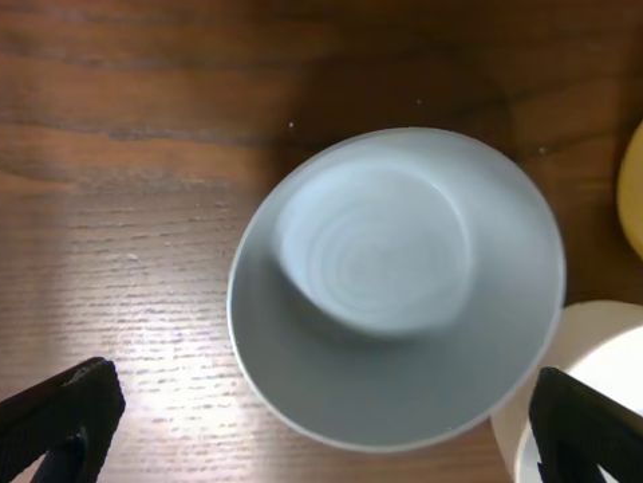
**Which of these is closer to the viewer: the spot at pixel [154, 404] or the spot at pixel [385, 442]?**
the spot at pixel [385, 442]

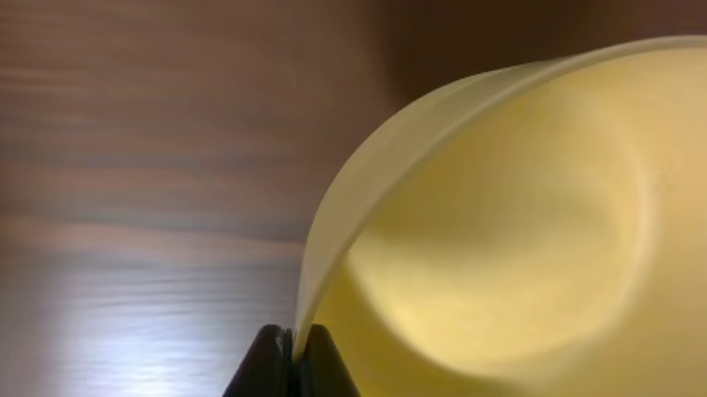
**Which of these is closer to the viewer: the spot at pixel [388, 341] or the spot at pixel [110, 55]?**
the spot at pixel [388, 341]

